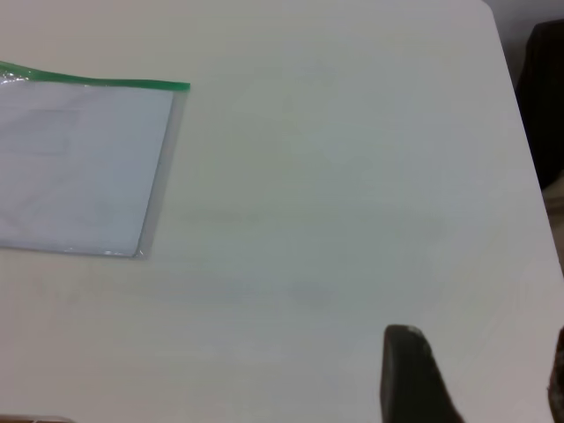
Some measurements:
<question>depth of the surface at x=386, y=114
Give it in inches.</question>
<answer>about 24.0 in</answer>
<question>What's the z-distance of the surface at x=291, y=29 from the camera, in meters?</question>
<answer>about 0.685 m</answer>
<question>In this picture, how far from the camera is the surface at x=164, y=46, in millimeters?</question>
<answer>about 664 mm</answer>
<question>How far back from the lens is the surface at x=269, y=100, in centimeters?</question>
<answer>about 61.8 cm</answer>
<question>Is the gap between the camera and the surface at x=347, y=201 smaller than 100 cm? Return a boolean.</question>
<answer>true</answer>
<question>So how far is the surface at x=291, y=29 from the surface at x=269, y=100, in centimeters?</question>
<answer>about 12.7 cm</answer>
